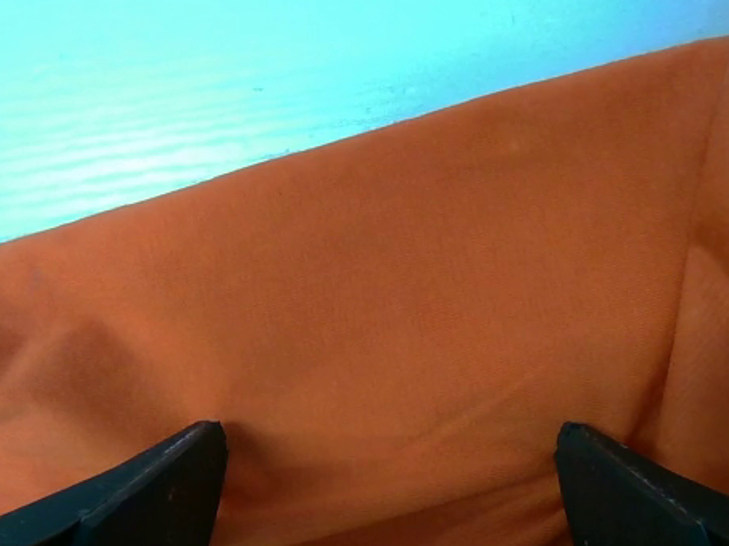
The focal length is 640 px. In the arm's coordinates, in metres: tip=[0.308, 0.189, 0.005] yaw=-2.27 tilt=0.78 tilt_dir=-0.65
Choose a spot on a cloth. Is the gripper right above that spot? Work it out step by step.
Cloth: pixel (647, 248)
Going straight down, the gripper lands at: (387, 437)
Gap right in the picture: about 0.057 m
Gap up in the picture: about 0.044 m
Picture right, in the arm's axes = (cos(yaw), sin(yaw)) = (cos(-2.27), sin(-2.27)) = (-0.644, -0.765)
Picture up, in the arm's axes = (-sin(yaw), cos(yaw)) = (0.765, -0.644)
Move = gap right * picture right + gap up * picture up = 0.057 * (-0.644, -0.765) + 0.044 * (0.765, -0.644) = (-0.003, -0.072) m
New position = tip + move = (0.308, 0.189) + (-0.003, -0.072) = (0.305, 0.117) m
Distance to move = sqrt((-0.003)^2 + (-0.072)^2) = 0.072 m
Lined up (within 0.02 m)? 0.072 >= 0.02, so no
